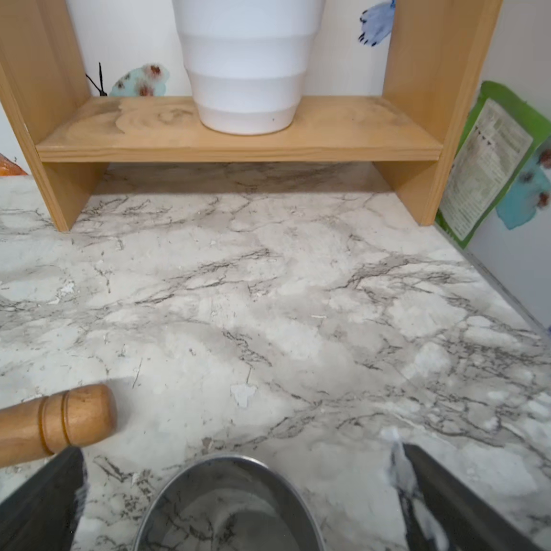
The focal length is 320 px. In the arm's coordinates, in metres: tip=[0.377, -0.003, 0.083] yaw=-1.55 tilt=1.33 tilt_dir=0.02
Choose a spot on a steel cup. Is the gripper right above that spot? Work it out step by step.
Steel cup: pixel (227, 515)
Where the gripper would land: (233, 541)
Error right in the picture ~ -0.003 m
Error up in the picture ~ 0.009 m
Picture right, in the arm's axes = (cos(yaw), sin(yaw)) = (cos(-1.55), sin(-1.55)) = (0.021, -1.000)
Picture up, in the arm's axes = (-sin(yaw), cos(yaw)) = (1.000, 0.021)
Move = error right * picture right + error up * picture up = -0.003 * (0.021, -1.000) + 0.009 * (1.000, 0.021) = (0.009, 0.003) m
Target = tip + move = (0.377, -0.003) + (0.009, 0.003) = (0.386, 0.000) m
Length of the move = sqrt(0.009**2 + 0.003**2) = 0.009 m
Lined up (within 0.02 m)? 0.009 < 0.02, so yes
